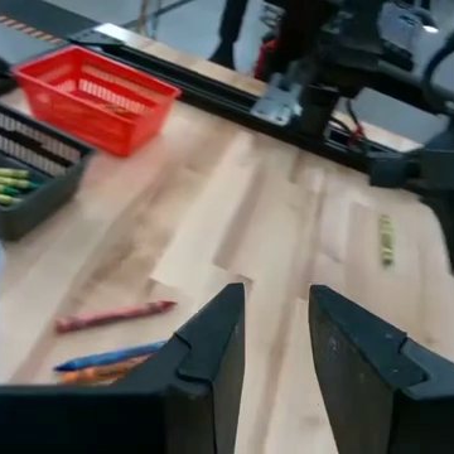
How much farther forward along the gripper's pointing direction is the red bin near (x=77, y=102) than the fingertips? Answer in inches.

14.0

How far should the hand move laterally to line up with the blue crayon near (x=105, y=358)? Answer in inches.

4.2 left

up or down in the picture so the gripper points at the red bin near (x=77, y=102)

up

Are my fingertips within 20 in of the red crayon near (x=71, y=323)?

Yes

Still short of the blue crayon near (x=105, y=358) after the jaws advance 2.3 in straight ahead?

Yes

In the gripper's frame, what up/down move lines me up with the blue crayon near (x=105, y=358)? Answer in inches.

5.0 down

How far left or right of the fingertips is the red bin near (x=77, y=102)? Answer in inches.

7.4 left

